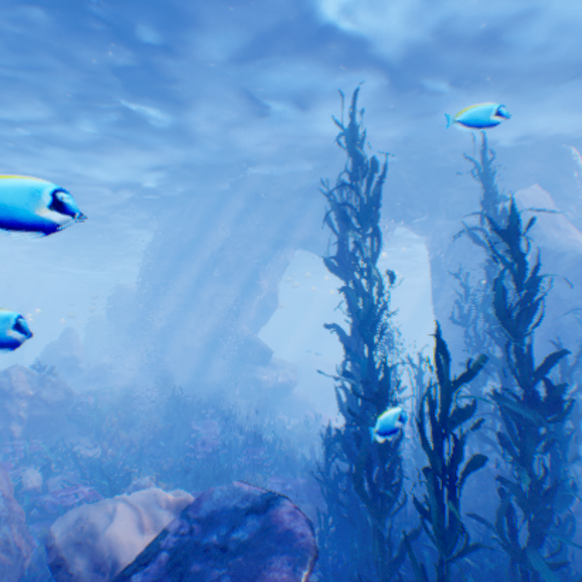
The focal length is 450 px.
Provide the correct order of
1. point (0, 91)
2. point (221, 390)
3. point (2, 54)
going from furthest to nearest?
point (221, 390), point (0, 91), point (2, 54)

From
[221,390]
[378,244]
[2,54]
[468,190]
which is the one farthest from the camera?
[221,390]

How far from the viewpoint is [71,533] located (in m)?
5.59

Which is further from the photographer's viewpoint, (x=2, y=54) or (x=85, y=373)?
(x=85, y=373)

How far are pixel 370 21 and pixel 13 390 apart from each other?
584 inches

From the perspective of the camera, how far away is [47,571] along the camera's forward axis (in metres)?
7.98

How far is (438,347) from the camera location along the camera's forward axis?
480 cm

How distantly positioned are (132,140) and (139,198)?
7.88 m

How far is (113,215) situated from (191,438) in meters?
20.1

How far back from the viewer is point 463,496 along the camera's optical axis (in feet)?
36.2

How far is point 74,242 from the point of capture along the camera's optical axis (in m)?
37.8

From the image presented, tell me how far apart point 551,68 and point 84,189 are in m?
21.7

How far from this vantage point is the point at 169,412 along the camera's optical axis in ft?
52.8

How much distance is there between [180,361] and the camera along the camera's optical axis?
84.9 feet

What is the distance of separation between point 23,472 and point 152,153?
554 inches

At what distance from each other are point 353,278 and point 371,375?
2.96m

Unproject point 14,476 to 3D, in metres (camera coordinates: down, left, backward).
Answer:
(5.08, 7.57, -11.43)

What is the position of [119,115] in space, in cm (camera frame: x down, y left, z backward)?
(-657, 652, -1670)

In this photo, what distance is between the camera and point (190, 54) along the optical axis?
43.9ft

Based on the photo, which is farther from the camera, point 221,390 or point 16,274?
point 16,274

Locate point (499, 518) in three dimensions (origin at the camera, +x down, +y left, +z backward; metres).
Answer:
(2.70, -2.41, -5.52)

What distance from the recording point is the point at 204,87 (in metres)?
15.0

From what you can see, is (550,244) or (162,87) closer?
(162,87)
